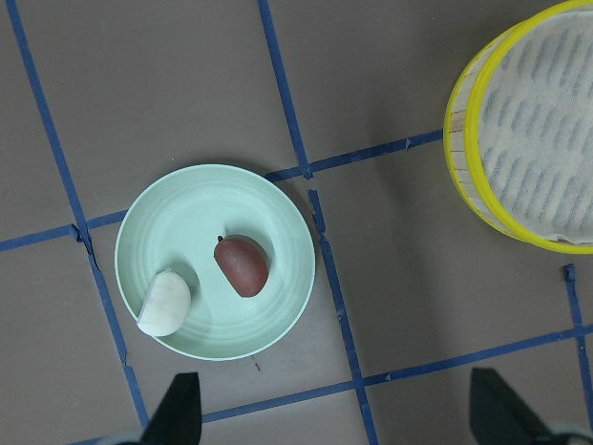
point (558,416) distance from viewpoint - 19.0 inches.
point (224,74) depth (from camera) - 17.3 inches.
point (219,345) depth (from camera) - 18.3 inches.
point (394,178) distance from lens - 17.7 inches.
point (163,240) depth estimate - 18.1 inches.
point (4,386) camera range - 19.3 inches.
